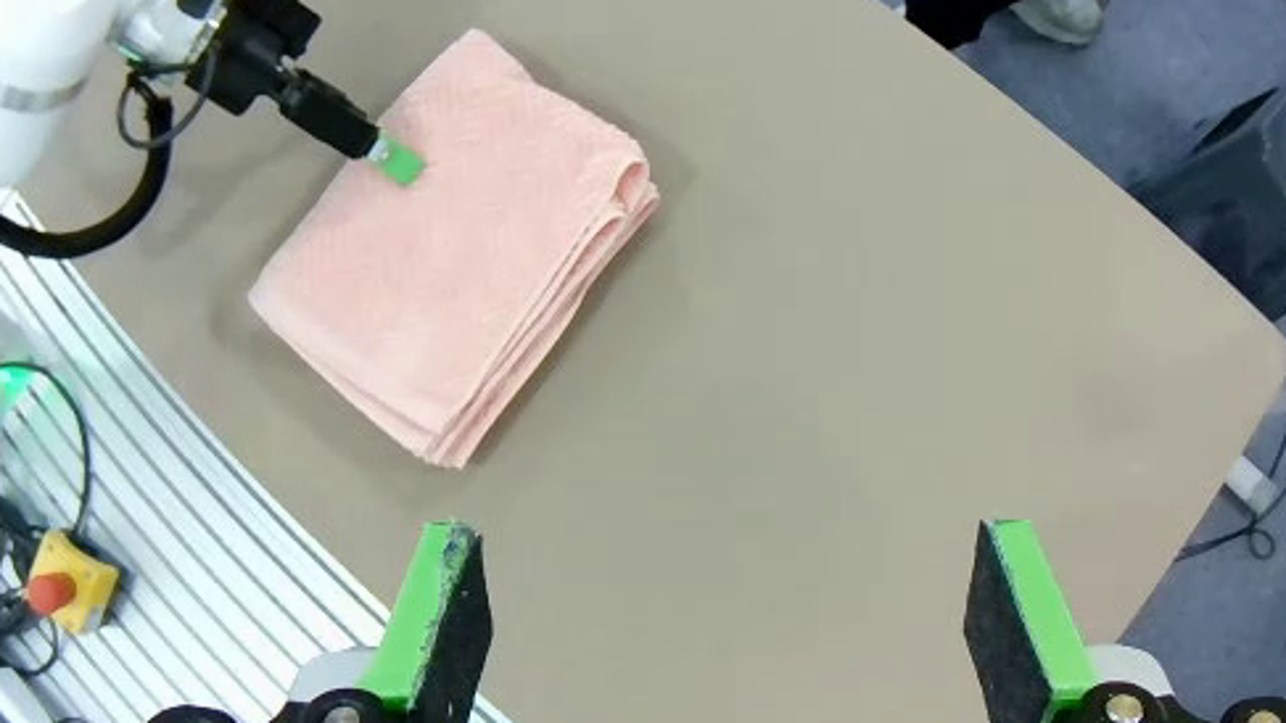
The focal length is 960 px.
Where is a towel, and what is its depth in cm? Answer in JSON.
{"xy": [423, 294], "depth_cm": 63.7}
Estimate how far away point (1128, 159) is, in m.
1.63
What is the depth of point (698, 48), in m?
0.72
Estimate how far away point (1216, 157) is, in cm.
127.4
